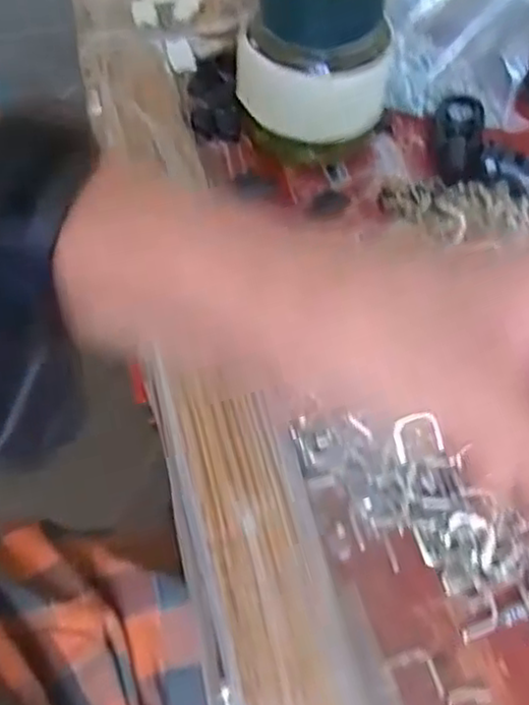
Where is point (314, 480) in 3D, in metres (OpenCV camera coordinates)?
(0.020, 0.050, 0.291)

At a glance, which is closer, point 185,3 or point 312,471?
point 312,471

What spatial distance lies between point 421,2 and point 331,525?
0.952 ft

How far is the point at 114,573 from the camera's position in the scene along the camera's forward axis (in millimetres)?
378

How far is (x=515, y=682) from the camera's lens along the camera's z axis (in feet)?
0.86

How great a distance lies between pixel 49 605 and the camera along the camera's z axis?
34.8cm

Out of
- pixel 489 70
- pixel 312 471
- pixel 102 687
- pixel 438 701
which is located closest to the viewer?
pixel 438 701

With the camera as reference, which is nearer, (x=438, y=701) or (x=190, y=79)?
(x=438, y=701)

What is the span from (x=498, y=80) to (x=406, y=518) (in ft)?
0.85

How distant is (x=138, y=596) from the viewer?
1.222 feet

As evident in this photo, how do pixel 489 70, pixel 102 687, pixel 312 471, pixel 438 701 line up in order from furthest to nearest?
1. pixel 489 70
2. pixel 102 687
3. pixel 312 471
4. pixel 438 701

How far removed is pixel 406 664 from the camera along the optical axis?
10.36 inches

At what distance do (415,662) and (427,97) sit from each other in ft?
0.98

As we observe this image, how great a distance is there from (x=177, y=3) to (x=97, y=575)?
12.89 inches

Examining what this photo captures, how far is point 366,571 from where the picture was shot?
27.8 cm

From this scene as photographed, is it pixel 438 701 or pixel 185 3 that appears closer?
pixel 438 701

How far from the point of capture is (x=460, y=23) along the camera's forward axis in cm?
38.9

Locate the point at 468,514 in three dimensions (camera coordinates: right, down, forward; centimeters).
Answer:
(7.9, 6.1, 28.2)

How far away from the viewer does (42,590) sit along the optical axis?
0.36m

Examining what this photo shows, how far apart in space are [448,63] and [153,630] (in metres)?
0.34

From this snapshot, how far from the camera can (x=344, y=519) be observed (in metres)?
0.29

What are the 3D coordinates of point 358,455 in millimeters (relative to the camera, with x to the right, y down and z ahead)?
(39, 41, 297)
